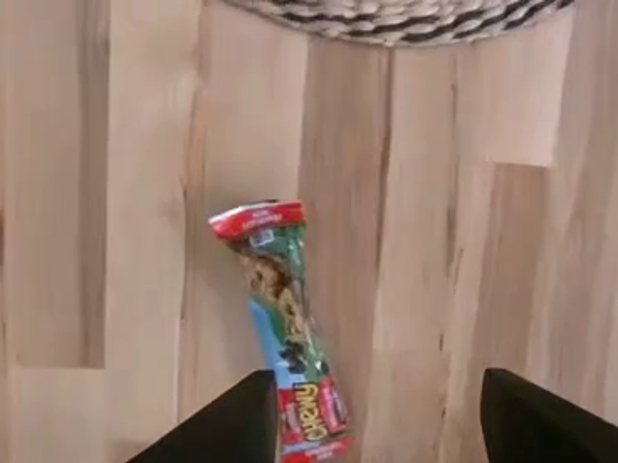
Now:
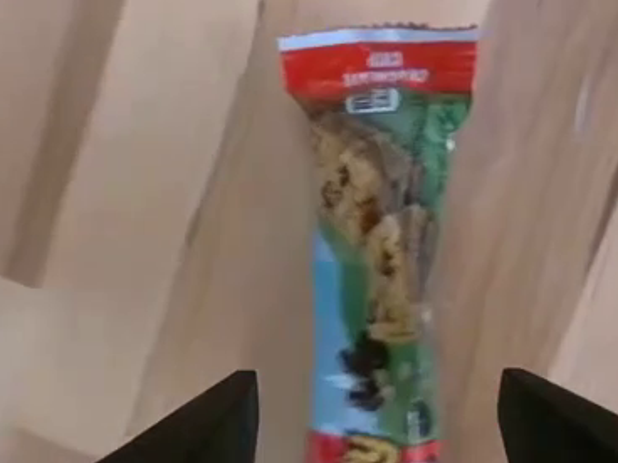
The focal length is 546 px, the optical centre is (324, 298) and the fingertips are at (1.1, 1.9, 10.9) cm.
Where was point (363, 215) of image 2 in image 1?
[273, 290]
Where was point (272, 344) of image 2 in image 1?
[242, 359]
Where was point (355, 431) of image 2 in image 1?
[295, 383]
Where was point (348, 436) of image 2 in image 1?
[293, 386]
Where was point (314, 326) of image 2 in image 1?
[263, 343]
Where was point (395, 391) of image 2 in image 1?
[309, 361]
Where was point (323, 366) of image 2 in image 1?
[273, 360]
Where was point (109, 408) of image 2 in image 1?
[165, 415]
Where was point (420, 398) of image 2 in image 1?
[321, 360]
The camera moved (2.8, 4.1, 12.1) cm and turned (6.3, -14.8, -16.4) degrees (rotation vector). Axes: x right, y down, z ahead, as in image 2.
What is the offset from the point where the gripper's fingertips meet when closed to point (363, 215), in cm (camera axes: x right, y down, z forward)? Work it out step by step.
Match in image 1: (273, 290)
Lens distortion: small
With the camera's turn undone = (273, 290) rotated by (-6.3, 14.8, 16.4) degrees = (409, 356)
Parallax in y = 356 - 215 = 141 px
Pixels from centre = 356 - 298 = 58 px
Depth = (focal length * move down - pixels from centre * move ahead) / parallax = (546 * 4.1 - 58 * 12.1) / 141 = (2238.6 - 701.8) / 141 = 1536.8 / 141 = 10.9 cm
Right of the camera = (x - centre x) * depth / focal length = (363 - 324) * 10.9 / 546 = 0.8 cm
Down from the camera = (y - centre y) * depth / focal length = (215 - 298) * 10.9 / 546 = -1.7 cm
Offset = (right, down, depth) - fingertips = (0.8, -1.7, 10.9) - (1.1, 1.9, 10.9) = (-0.3, -3.6, 0.0) cm
Between the fingers? no
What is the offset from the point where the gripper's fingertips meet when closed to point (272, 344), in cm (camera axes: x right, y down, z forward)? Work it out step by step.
Match in image 1: (242, 359)
Lens distortion: small
With the camera's turn undone = (242, 359) rotated by (-6.3, 14.8, 16.4) degrees = (359, 414)
Parallax in x = 359 - 272 = 87 px
Pixels from centre = 359 - 324 = 35 px
Depth = (focal length * move right - pixels from centre * move ahead) / parallax = (546 * 2.8 - 35 * 12.1) / 87 = (1528.8 - 423.5) / 87 = 1105.3 / 87 = 12.7 cm
Right of the camera = (x - centre x) * depth / focal length = (272 - 324) * 12.7 / 546 = -1.2 cm
Down from the camera = (y - centre y) * depth / focal length = (344 - 298) * 12.7 / 546 = 1.1 cm
Offset = (right, down, depth) - fingertips = (-1.2, 1.1, 12.7) - (1.1, 1.9, 10.9) = (-2.3, -0.8, 1.8) cm
Between the fingers? no
